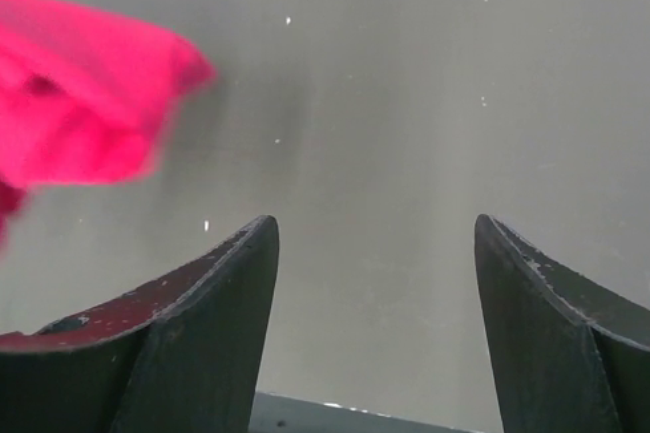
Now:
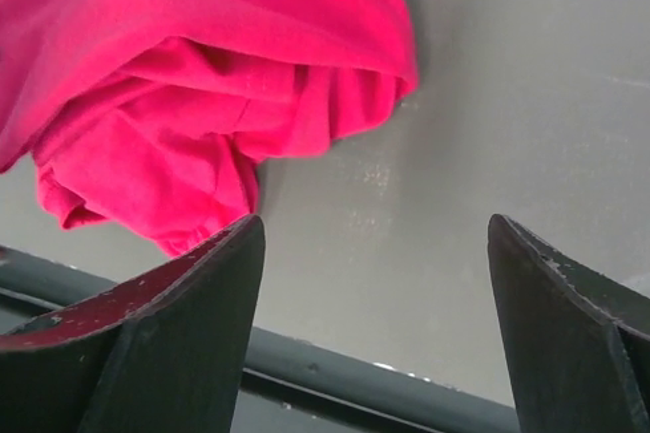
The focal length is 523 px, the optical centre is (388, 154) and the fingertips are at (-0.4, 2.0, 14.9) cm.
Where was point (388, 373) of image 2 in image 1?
[336, 412]
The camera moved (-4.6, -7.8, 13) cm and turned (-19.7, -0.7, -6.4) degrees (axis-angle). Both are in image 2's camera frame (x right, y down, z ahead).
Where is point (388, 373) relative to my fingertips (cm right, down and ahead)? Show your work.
Match in image 1: (336, 412)
Lens distortion: small
With the camera's turn undone = (336, 412) rotated by (19.7, 0.7, 6.4) degrees = (331, 208)
Disparity in y = 208 - 373 = -165 px
Pixels from centre = 208 - 154 = 54 px
Depth = (focal length × move down - pixels from centre × move ahead) / disparity = (523 × (-7.8) - 54 × 13) / (-165) = (-4079.4 - 702) / (-165) = -4781.4 / (-165) = 29.0 cm
Right of the camera ≈ 0.0 cm
Down from the camera ≈ 12.3 cm
Offset = (right, down, depth) - fingertips = (0.0, 12.3, 29.0) - (-0.4, 2.0, 14.9) = (0.4, 10.3, 14.1) cm
Between the fingers? no
